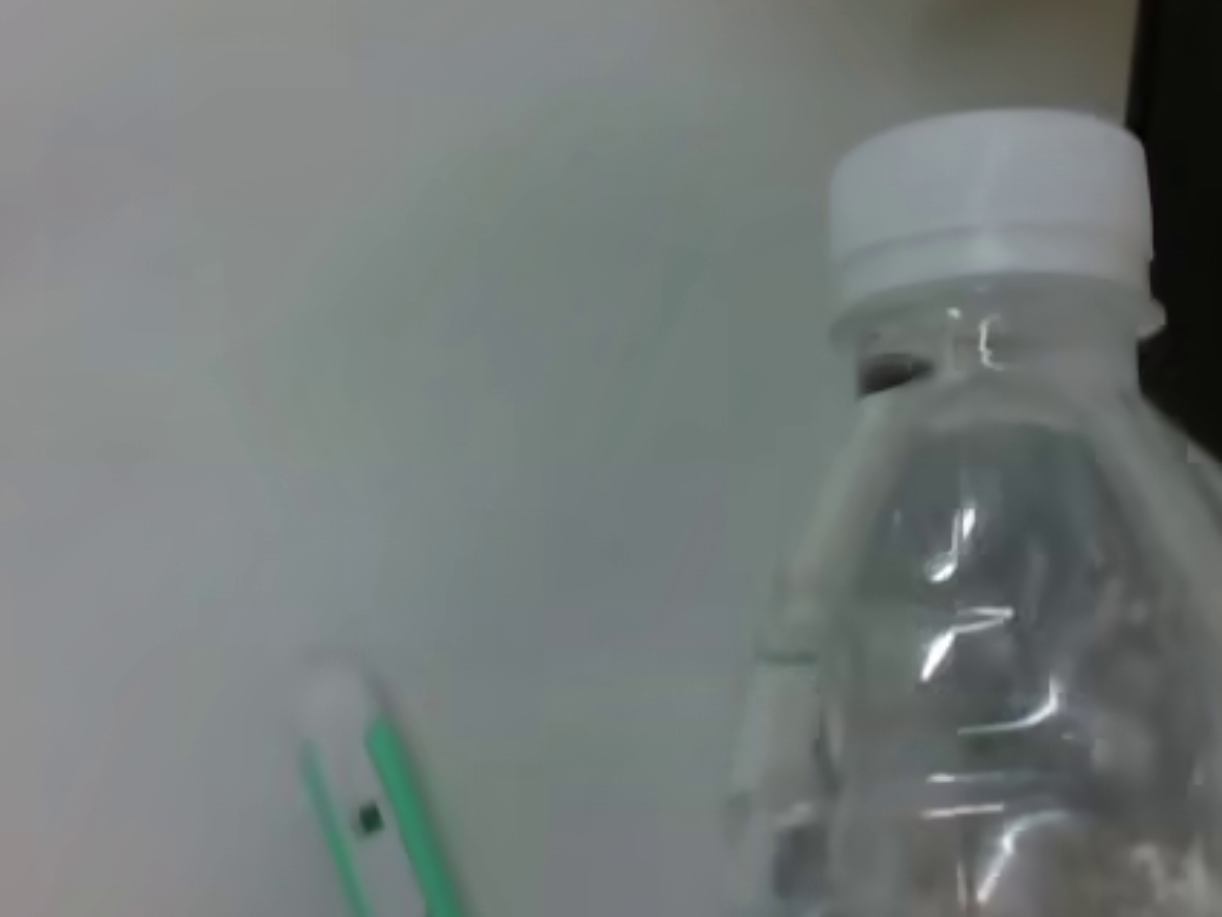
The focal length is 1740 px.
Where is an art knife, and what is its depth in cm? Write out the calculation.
Position in the image: (401, 906)
Endpoints: (350, 911), (448, 877)
Size in the image = √((448 − 350)² + (911 − 877)²) = 104 px
Physical size ≈ 1.6 cm
Distance from the camera = focal length × physical size / size in the image = 1740 × 1.6 / 104 = 26.8 cm
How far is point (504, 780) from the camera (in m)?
0.288
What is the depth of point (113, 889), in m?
0.294
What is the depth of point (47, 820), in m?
0.303
